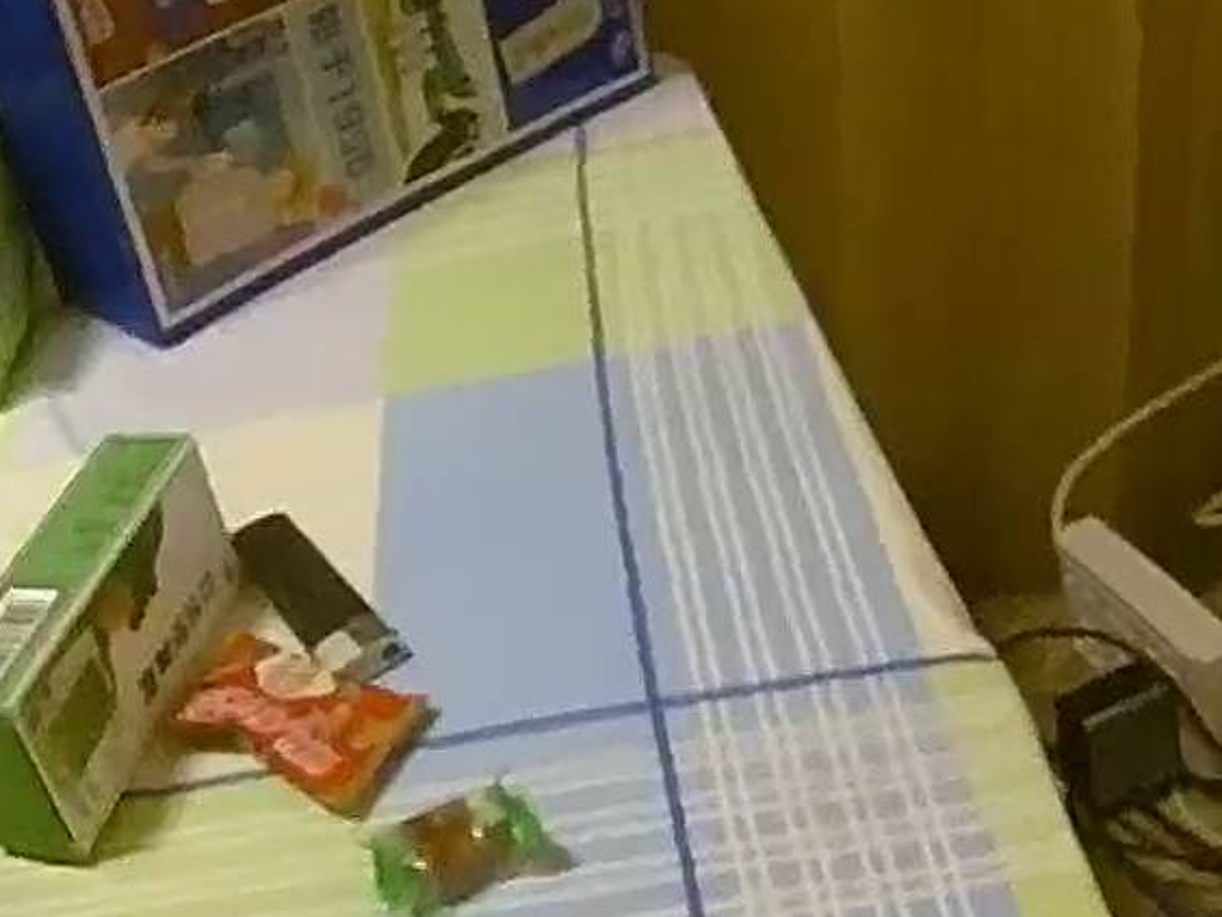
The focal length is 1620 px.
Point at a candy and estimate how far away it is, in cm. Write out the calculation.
Pixel: (469, 842)
Endpoints: (377, 892), (535, 817)
Size in the image = √((535 - 377)² + (892 - 817)²) = 175 px
Real size ≈ 4.2 cm
Depth = focal length × real size / size in the image = 1620 × 4.2 / 175 = 38.9 cm
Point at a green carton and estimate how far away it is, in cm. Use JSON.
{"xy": [48, 694], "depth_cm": 40.0}
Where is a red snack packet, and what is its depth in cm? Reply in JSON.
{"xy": [326, 733], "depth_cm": 42.7}
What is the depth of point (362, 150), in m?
0.634
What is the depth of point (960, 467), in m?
0.940
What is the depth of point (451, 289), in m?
0.609
